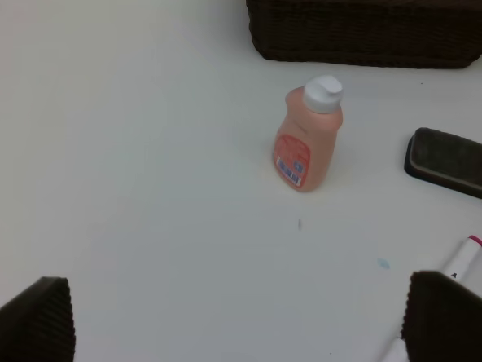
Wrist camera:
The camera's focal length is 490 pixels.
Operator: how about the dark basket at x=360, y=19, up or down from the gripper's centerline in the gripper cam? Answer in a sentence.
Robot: It has to go up to point at the dark basket at x=360, y=19.
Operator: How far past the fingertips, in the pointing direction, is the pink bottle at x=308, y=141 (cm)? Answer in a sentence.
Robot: That'd be 24.4 centimetres.
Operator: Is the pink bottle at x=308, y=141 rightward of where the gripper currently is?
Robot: Yep
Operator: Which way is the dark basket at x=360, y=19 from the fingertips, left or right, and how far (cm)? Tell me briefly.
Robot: Should be 12.1 centimetres to the right.
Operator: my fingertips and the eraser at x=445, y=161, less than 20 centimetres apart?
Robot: Nope
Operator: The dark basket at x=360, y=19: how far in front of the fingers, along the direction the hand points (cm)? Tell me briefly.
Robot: About 36.9 centimetres.
